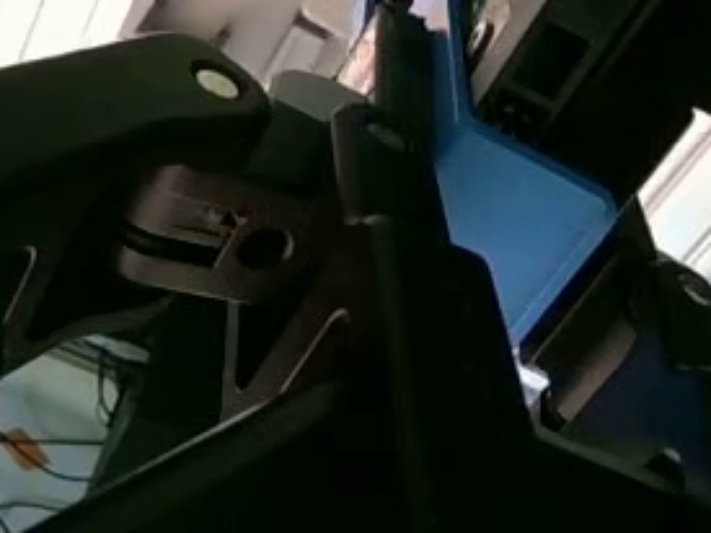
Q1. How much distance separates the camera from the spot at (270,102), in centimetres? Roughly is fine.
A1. 12 cm

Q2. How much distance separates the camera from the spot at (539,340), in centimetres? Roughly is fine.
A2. 14 cm

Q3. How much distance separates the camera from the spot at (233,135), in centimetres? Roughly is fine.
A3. 11 cm

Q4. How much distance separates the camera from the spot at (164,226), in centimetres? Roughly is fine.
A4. 11 cm

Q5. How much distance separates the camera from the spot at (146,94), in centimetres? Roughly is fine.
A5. 10 cm

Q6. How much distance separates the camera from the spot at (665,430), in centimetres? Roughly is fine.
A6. 10 cm

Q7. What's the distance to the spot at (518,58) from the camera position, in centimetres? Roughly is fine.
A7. 13 cm

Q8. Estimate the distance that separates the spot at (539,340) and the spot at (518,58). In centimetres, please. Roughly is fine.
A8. 4 cm

